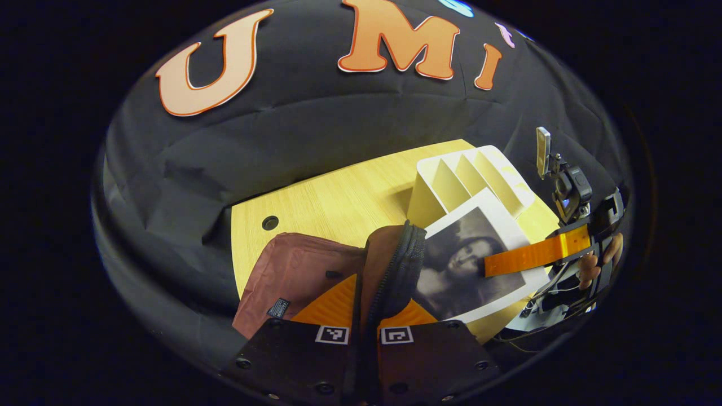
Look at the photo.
Input: Estimate the camera's range to point (247, 264).
A) 42.4 cm B) 85.7 cm C) 60.3 cm
Output: A)
Input: I need the actual distance from point (251, 147) to point (484, 173), not the on-screen one.
A) 35.7 cm B) 68.1 cm C) 18.8 cm
Output: B)
Input: How far from point (227, 238) is point (447, 95)?
A) 95.7 cm B) 151.9 cm C) 241.4 cm D) 383.4 cm
Output: A)
